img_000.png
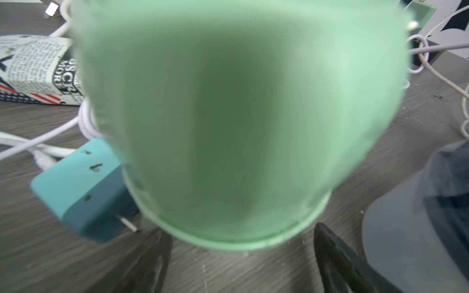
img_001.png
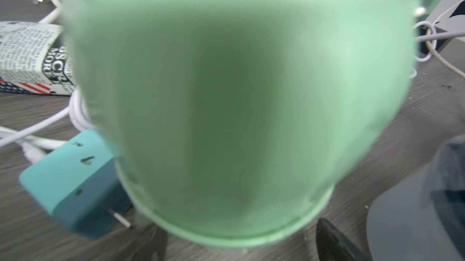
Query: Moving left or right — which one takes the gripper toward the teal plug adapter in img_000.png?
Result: left
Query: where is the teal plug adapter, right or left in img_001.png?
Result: left
